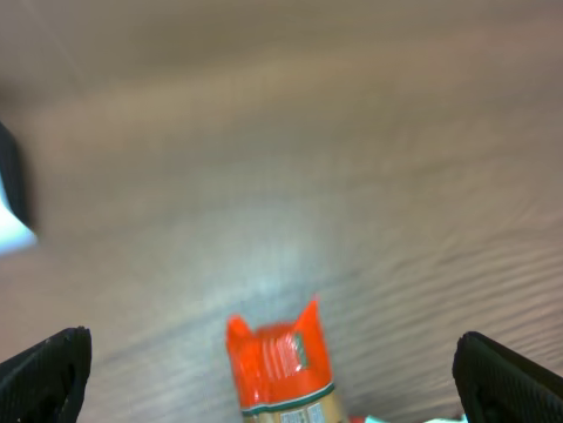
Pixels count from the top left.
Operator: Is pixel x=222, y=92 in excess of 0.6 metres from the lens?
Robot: No
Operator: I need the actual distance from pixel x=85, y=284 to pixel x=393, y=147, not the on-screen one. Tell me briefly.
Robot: Somewhere around 0.304 metres.
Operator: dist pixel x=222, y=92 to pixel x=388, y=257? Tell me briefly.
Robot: Estimated: 0.226 metres.
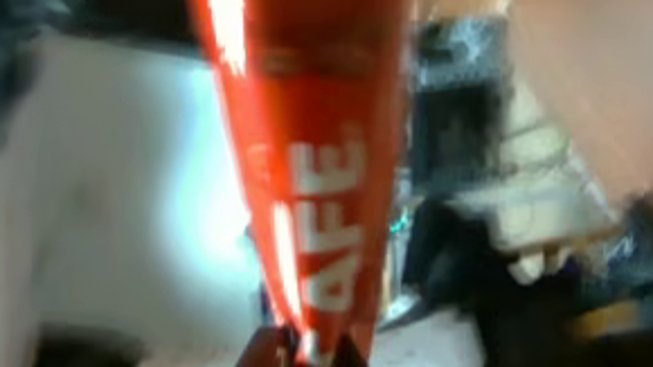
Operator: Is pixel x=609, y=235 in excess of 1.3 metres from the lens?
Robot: No
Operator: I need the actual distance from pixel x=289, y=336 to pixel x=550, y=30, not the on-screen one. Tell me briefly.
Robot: Somewhere around 0.620 metres.
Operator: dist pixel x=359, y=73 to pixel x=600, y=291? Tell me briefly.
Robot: Estimated: 0.450 metres.
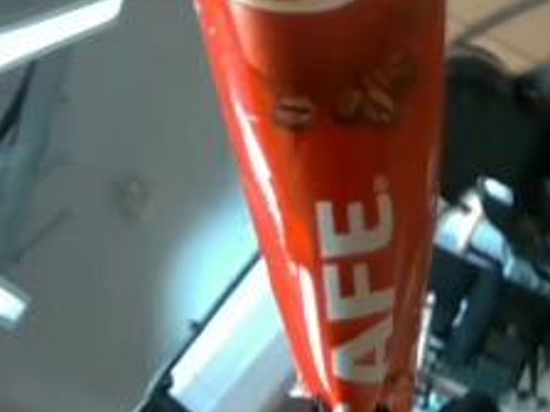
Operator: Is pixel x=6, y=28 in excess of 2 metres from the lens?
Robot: Yes
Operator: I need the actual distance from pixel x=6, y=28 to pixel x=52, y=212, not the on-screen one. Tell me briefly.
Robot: Somewhere around 1.626 metres.
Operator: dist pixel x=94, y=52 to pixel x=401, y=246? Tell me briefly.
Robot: Estimated: 4.915 metres.
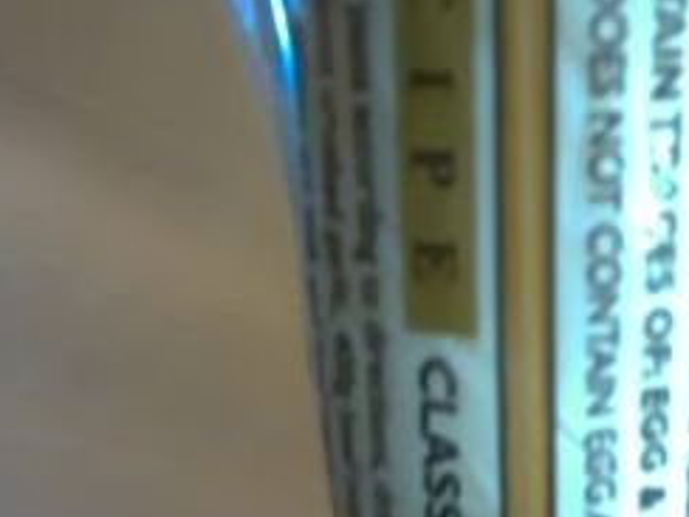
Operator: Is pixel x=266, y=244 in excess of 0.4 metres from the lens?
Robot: Yes
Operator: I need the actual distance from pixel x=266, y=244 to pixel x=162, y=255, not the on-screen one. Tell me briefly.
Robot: Somewhere around 0.067 metres.
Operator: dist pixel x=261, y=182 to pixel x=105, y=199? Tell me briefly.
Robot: Estimated: 0.095 metres.
